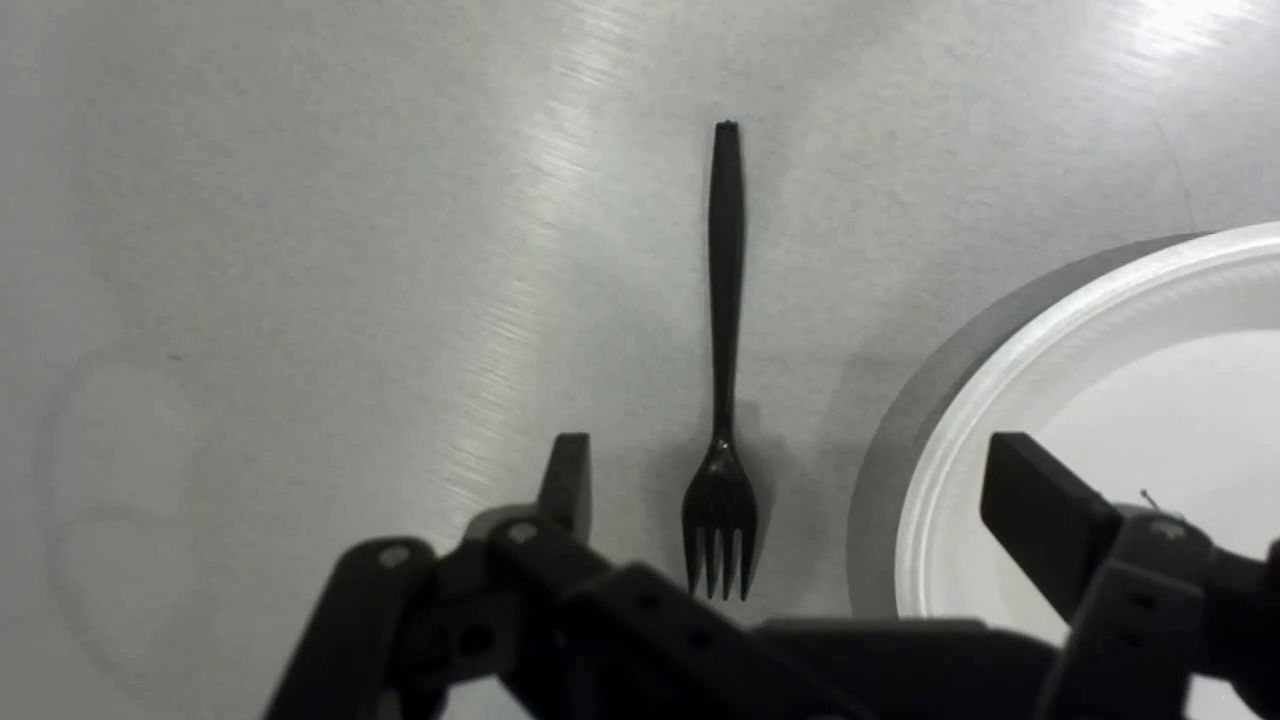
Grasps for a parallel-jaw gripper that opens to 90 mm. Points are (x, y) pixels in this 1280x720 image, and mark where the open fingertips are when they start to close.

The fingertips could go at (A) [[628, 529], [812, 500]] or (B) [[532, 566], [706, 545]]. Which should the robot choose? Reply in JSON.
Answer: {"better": "A", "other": "finger_hits_object"}

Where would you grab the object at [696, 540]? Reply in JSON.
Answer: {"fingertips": [[628, 490], [803, 461]]}

